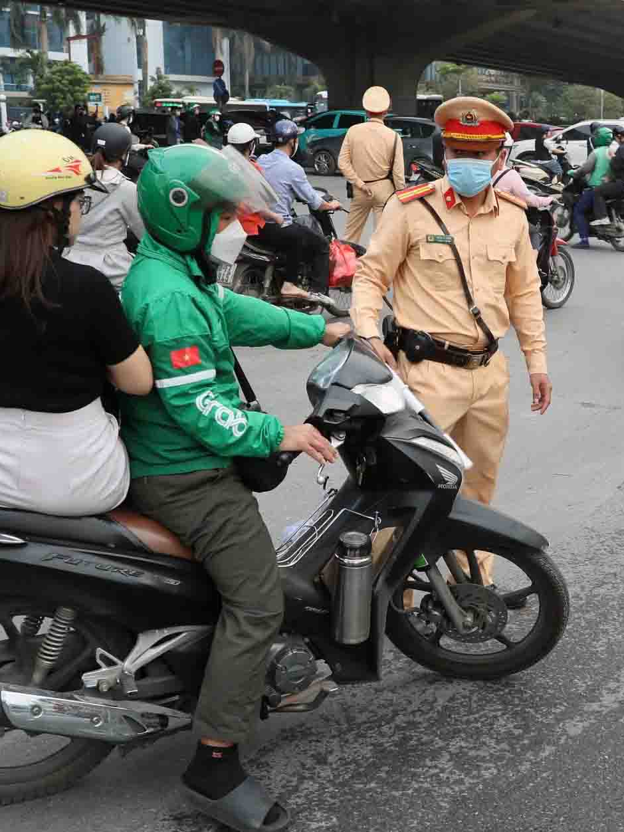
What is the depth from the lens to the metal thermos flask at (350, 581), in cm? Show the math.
Edge pixels: (354, 531), (350, 645)
Actual size parallel to the image plane: about 31.8 cm
Apparent size = sqrt((354 - 350)^2 + (645 - 531)^2) = 114 px
Focal length: about 1210 px
Distance from the camera = focal length * actual size / apparent size = 1210 * 31.8 / 114 = 337.5 cm
